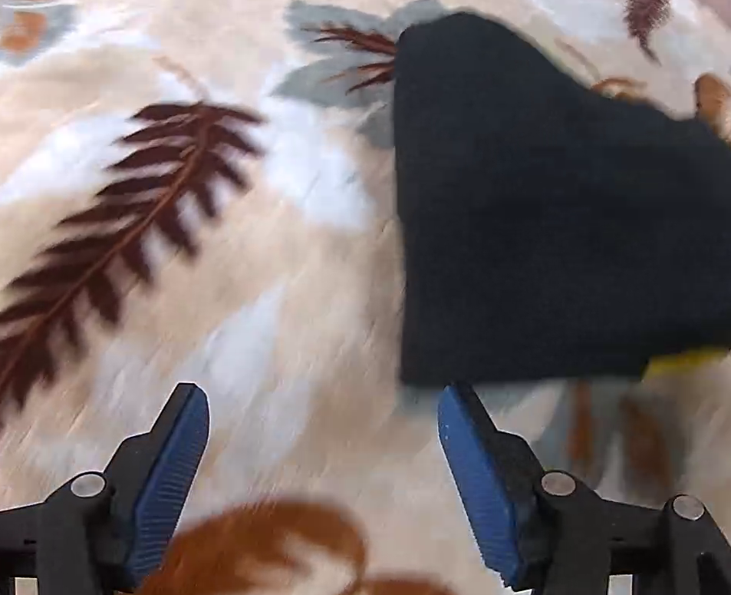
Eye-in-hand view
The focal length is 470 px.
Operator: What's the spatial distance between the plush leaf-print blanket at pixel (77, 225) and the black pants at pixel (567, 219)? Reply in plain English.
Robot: Measured point to point, the plush leaf-print blanket at pixel (77, 225) and the black pants at pixel (567, 219) are 0.18 meters apart.
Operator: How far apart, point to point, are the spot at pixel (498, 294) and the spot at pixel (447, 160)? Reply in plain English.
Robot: Straight-line distance, the spot at pixel (498, 294) to the spot at pixel (447, 160): 0.05 meters.
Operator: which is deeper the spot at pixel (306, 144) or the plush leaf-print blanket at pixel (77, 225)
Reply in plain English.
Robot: Of the spot at pixel (306, 144) and the plush leaf-print blanket at pixel (77, 225), the one farther from the camera is the spot at pixel (306, 144).
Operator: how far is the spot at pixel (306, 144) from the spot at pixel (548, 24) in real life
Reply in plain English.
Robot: Measured in 3D, the distance from the spot at pixel (548, 24) to the spot at pixel (306, 144) is 0.23 meters.
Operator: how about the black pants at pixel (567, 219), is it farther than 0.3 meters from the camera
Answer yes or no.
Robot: no
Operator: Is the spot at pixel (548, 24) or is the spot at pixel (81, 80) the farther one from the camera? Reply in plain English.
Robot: Of the spot at pixel (548, 24) and the spot at pixel (81, 80), the camera is farther from the spot at pixel (548, 24).
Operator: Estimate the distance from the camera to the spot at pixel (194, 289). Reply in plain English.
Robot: Measured from the camera, the spot at pixel (194, 289) is 0.16 meters away.
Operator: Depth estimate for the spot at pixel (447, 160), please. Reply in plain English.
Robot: The z-distance from the camera to the spot at pixel (447, 160) is 0.15 meters.
